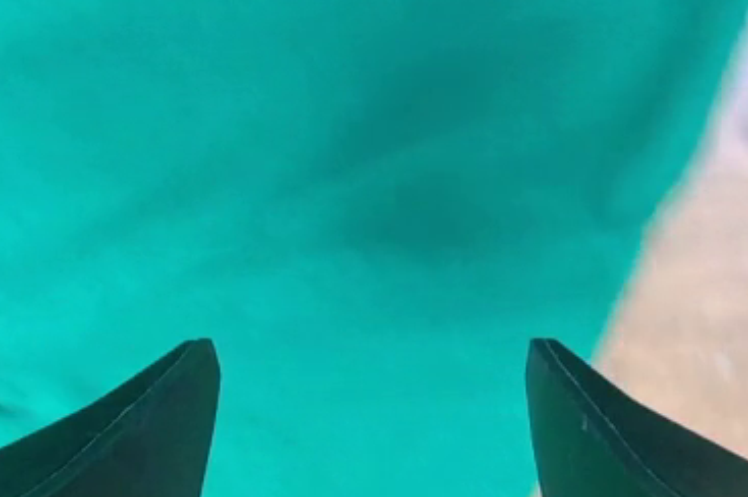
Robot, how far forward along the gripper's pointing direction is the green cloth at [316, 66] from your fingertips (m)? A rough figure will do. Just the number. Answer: 0.06
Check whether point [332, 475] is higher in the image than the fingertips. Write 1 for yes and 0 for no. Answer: 0
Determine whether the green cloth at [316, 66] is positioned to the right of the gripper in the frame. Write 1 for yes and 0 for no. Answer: 0
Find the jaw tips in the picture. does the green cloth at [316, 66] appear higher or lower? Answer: higher
